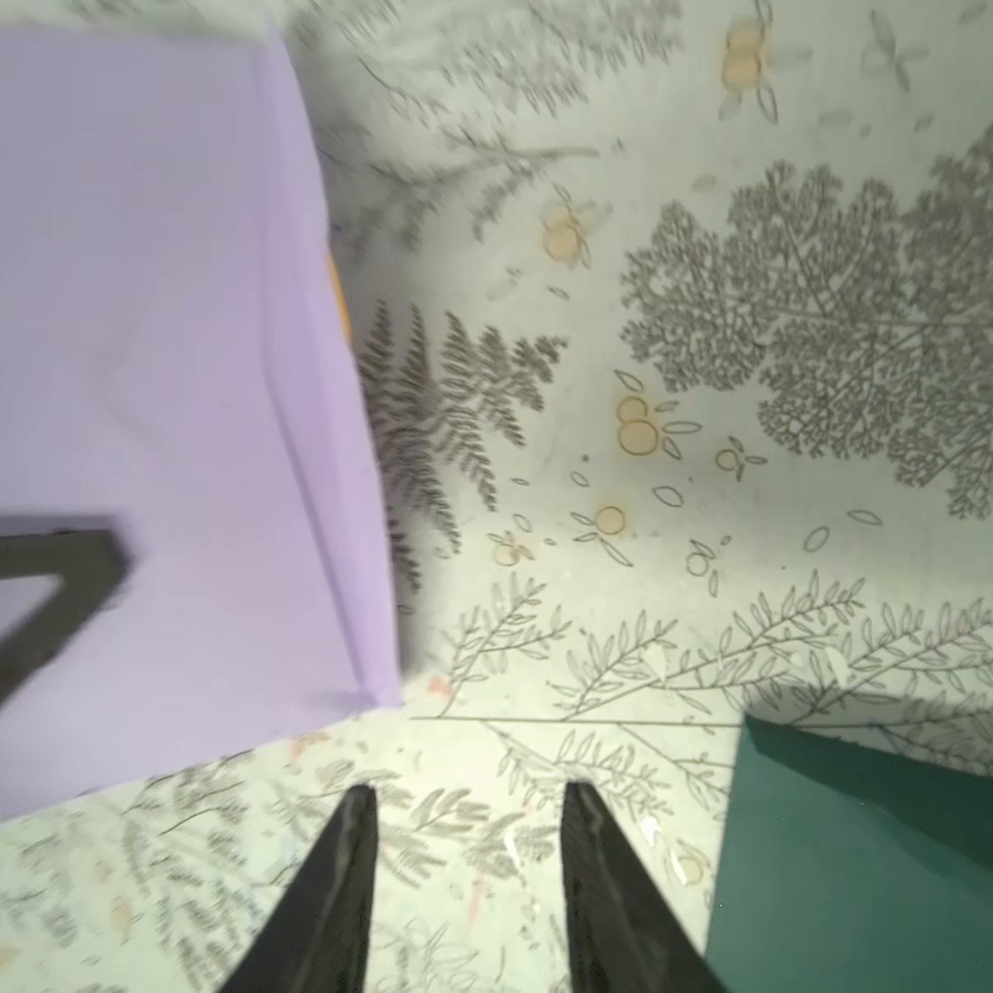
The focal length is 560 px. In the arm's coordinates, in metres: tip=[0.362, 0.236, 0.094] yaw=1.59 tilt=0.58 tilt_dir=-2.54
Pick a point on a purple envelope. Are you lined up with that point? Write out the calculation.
Purple envelope: pixel (103, 174)
Going straight down, the gripper lands at: (559, 677)
Gap right in the picture ≈ -0.122 m
Gap up in the picture ≈ 0.138 m
Picture right, in the arm's axes = (cos(yaw), sin(yaw)) = (cos(1.59), sin(1.59)) = (-0.019, 1.000)
Picture up, in the arm's axes = (-sin(yaw), cos(yaw)) = (-1.000, -0.019)
Move = gap right × picture right + gap up × picture up = -0.122 × (-0.019, 1.000) + 0.138 × (-1.000, -0.019) = (-0.136, -0.125) m
Goal = tip + move = (0.362, 0.236) + (-0.136, -0.125) = (0.226, 0.111) m
Distance to move = √((-0.136)² + (-0.125)²) = 0.185 m
Lined up (within 0.02 m)? 0.185 ≥ 0.02, so no
